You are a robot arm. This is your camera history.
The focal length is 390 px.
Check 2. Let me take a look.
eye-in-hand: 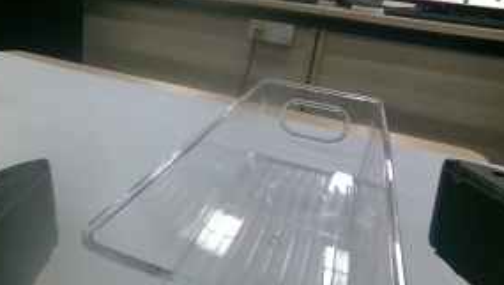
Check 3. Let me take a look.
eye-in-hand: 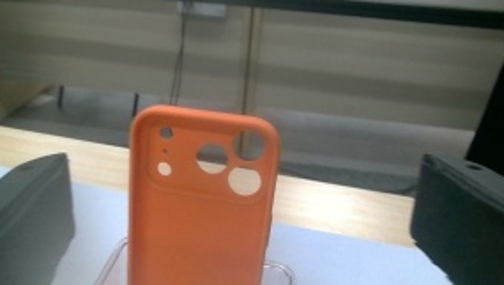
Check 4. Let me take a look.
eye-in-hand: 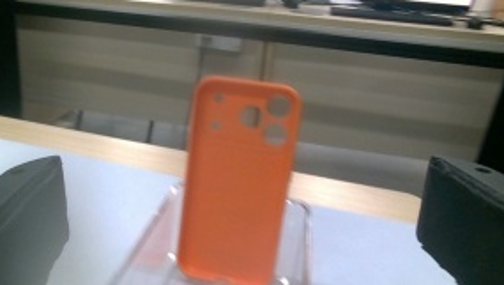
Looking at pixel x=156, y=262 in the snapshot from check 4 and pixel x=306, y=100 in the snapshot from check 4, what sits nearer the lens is pixel x=156, y=262 in the snapshot from check 4.
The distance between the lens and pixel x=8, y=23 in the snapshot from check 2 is 1.404 meters.
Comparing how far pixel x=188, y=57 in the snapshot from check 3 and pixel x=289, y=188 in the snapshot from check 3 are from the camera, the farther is pixel x=188, y=57 in the snapshot from check 3.
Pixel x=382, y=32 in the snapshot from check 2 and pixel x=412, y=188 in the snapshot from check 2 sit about 0.838 meters from each other.
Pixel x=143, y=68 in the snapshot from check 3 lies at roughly 1.452 meters from the camera.
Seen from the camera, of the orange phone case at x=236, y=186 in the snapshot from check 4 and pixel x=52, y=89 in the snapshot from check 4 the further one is pixel x=52, y=89 in the snapshot from check 4.
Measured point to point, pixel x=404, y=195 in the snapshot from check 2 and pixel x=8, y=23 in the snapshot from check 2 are 1.604 meters apart.
